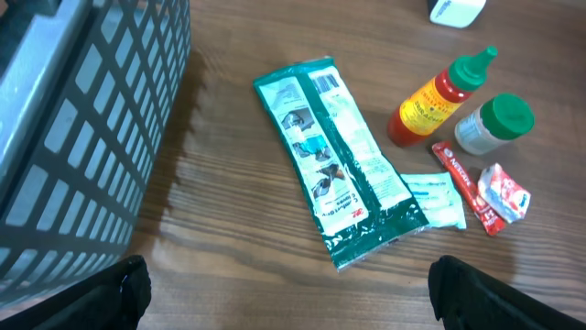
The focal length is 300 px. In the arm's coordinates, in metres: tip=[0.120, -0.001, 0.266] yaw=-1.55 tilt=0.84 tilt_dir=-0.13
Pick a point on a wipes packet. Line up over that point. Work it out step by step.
Wipes packet: pixel (364, 209)
Where the gripper would land: (252, 277)
Gap right in the image ≈ 0.135 m
Gap up in the image ≈ 0.082 m
Image right, in the arm's axes = (cos(yaw), sin(yaw)) = (cos(-1.55), sin(-1.55)) = (0.021, -1.000)
Image up, in the arm's axes = (-sin(yaw), cos(yaw)) = (1.000, 0.021)
Move = gap right * image right + gap up * image up = 0.135 * (0.021, -1.000) + 0.082 * (1.000, 0.021) = (0.085, -0.133) m
Goal = tip + move = (0.120, -0.001) + (0.085, -0.133) = (0.205, -0.134) m
Distance to move = sqrt(0.085^2 + (-0.133)^2) = 0.158 m
Lined up before the move (within 0.02 m)? 0.158 >= 0.02, so no
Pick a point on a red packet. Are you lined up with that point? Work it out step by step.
Red packet: pixel (493, 223)
Where the gripper would land: (252, 277)
Gap right in the image ≈ 0.343 m
Gap up in the image ≈ 0.077 m
Image right, in the arm's axes = (cos(yaw), sin(yaw)) = (cos(-1.55), sin(-1.55)) = (0.021, -1.000)
Image up, in the arm's axes = (-sin(yaw), cos(yaw)) = (1.000, 0.021)
Move = gap right * image right + gap up * image up = 0.343 * (0.021, -1.000) + 0.077 * (1.000, 0.021) = (0.084, -0.341) m
Goal = tip + move = (0.120, -0.001) + (0.084, -0.341) = (0.204, -0.342) m
Distance to move = sqrt(0.084^2 + (-0.341)^2) = 0.351 m
Lined up (within 0.02 m)? 0.351 >= 0.02, so no
